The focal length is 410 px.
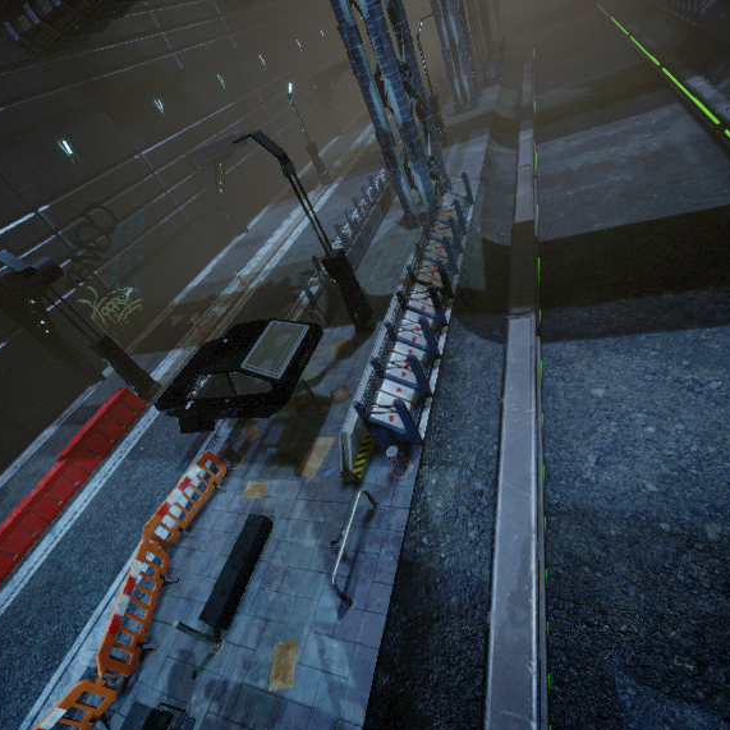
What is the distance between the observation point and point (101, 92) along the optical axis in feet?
57.8

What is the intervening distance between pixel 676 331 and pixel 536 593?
6749mm

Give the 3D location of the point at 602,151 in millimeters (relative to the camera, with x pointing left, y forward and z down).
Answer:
(-9935, 16586, -8936)

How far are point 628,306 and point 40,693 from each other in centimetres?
1450

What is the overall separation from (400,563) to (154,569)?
525 centimetres

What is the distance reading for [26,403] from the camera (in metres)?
14.9

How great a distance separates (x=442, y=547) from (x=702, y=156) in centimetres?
1576

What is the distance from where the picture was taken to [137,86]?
1919 centimetres

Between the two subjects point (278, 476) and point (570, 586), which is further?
point (278, 476)

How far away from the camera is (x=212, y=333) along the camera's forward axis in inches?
621

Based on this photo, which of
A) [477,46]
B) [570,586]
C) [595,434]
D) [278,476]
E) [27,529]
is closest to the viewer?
[570,586]

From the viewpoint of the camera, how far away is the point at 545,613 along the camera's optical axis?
20.4 ft

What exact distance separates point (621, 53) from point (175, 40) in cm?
2728

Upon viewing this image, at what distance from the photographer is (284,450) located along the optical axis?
31.3 ft

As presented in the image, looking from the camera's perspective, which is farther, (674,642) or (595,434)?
(595,434)

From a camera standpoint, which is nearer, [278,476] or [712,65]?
[278,476]

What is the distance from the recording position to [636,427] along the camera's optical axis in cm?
785

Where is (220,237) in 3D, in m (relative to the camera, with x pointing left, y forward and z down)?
(8.36, 23.50, -7.45)

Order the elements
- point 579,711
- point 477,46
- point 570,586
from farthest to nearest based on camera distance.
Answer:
1. point 477,46
2. point 570,586
3. point 579,711

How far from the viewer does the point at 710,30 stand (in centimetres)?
1906

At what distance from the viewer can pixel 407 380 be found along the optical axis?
8.97 m

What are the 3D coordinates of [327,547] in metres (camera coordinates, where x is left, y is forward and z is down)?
(0.65, 7.36, 3.20)

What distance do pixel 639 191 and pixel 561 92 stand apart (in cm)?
1555
